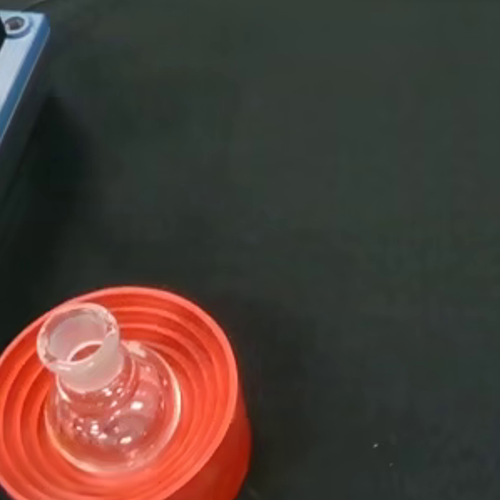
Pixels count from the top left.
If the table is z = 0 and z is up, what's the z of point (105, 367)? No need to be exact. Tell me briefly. Relative to the table, the height of point (105, 367) is 8 centimeters.
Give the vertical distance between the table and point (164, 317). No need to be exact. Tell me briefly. Measured up from the table, point (164, 317) is at 5 centimeters.
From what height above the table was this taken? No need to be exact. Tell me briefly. The camera is 40 centimeters above the table.
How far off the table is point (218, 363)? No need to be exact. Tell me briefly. Point (218, 363) is 4 centimeters above the table.
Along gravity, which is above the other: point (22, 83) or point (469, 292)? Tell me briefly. Of point (22, 83) and point (469, 292), point (22, 83) is higher.
